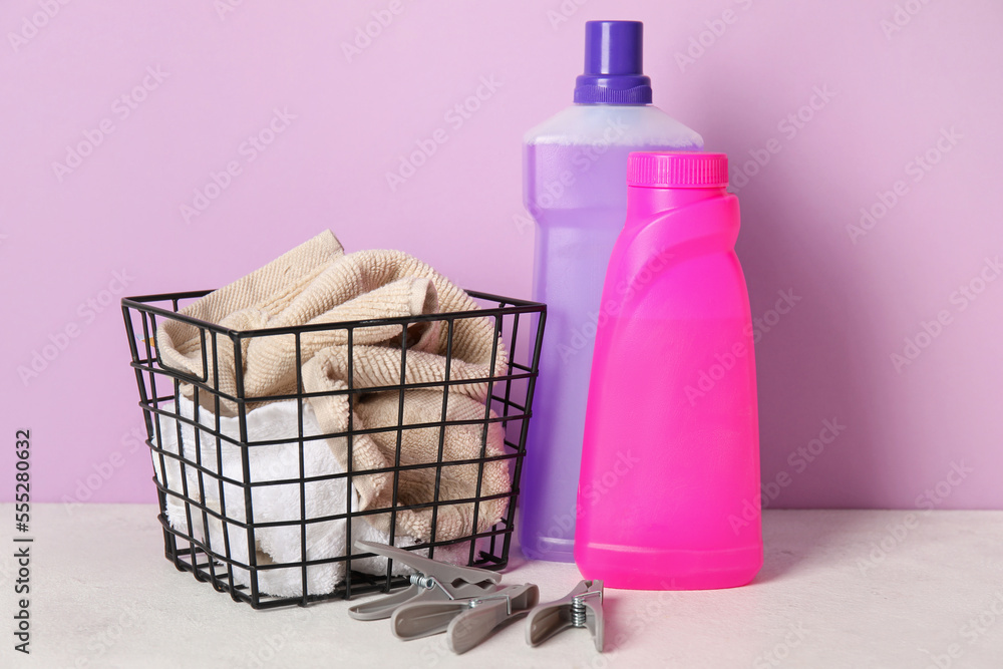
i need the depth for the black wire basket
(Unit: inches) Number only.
27.6
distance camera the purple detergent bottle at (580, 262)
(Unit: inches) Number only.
30.2
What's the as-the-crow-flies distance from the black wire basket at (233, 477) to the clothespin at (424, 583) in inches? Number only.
4.2
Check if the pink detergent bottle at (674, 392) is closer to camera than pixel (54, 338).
yes
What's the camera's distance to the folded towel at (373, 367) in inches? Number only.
27.6
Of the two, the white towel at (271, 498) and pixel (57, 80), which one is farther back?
pixel (57, 80)
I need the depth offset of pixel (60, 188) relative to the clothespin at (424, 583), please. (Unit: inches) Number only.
6.8
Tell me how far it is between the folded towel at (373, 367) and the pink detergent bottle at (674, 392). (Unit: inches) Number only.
5.8
